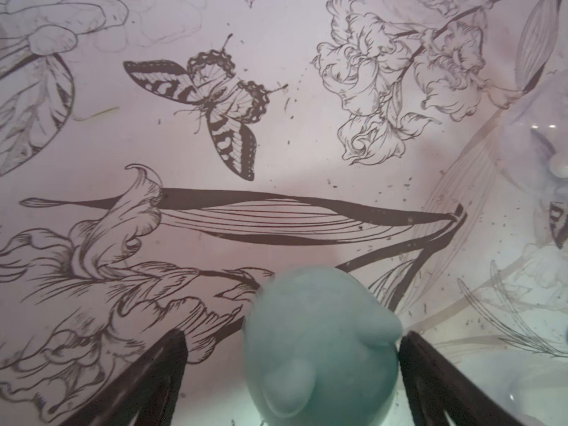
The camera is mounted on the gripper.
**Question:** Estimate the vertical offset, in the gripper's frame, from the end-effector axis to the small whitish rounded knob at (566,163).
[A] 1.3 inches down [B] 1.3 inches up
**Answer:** [B] 1.3 inches up

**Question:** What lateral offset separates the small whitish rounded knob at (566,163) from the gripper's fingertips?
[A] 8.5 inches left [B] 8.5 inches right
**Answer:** [B] 8.5 inches right

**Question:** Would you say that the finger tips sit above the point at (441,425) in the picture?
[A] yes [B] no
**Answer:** [A] yes

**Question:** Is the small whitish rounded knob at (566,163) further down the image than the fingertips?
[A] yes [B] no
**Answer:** [B] no

